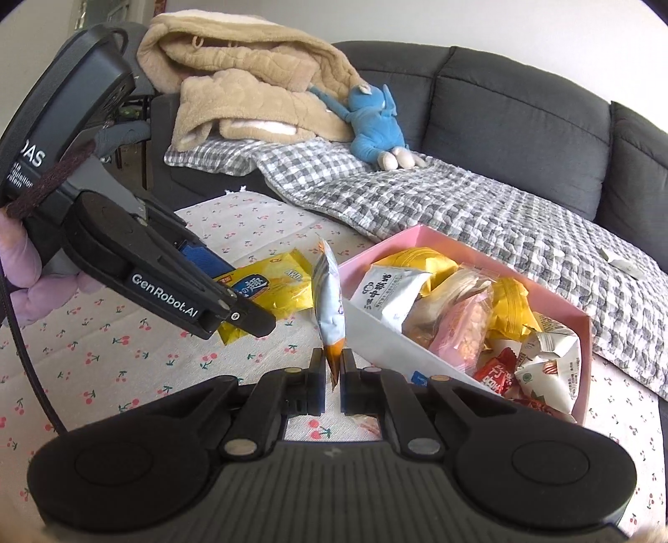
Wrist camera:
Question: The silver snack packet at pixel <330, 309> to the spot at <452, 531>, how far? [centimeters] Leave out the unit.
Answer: 9.4

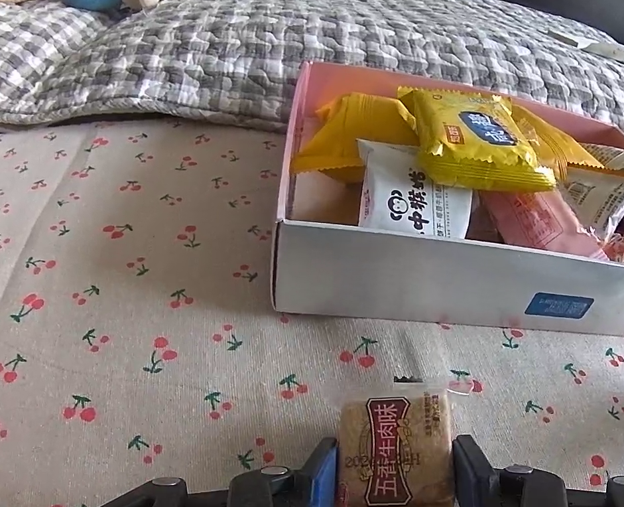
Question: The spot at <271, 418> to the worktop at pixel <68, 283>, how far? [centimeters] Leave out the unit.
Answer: 12.4

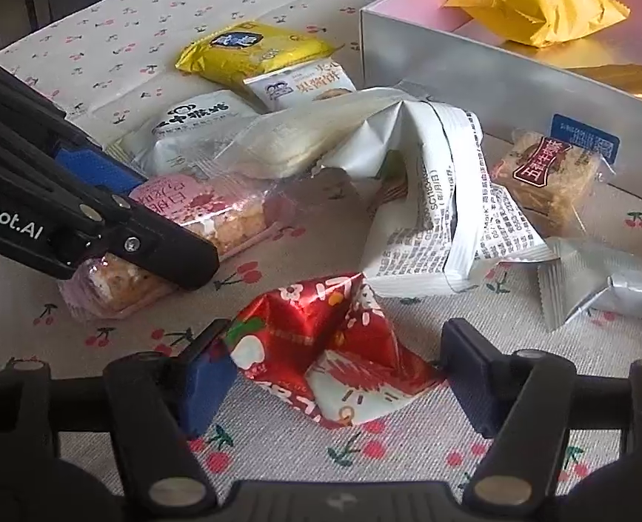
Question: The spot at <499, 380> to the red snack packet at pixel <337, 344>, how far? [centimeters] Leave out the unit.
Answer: 3.9

